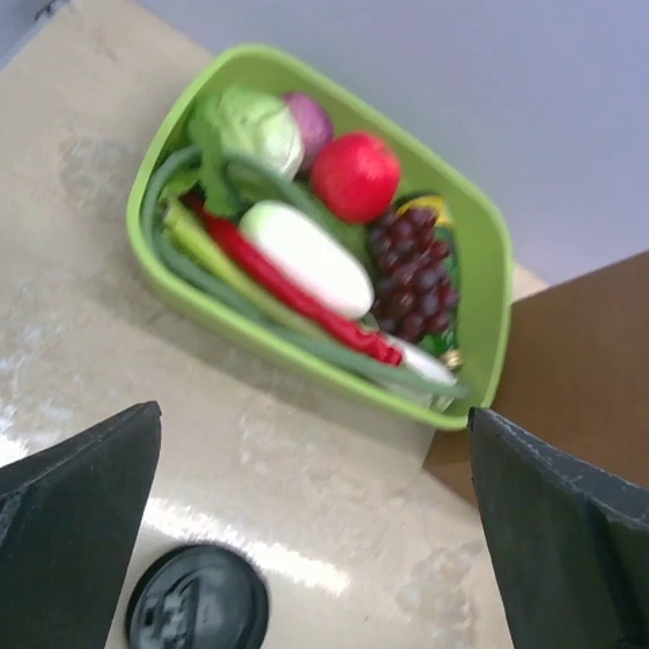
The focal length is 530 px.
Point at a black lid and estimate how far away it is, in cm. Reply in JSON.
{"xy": [202, 598], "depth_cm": 35.2}
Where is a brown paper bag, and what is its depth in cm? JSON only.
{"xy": [607, 368], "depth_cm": 38.8}
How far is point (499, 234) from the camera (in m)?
0.57
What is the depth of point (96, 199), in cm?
43.7
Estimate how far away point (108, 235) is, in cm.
43.2
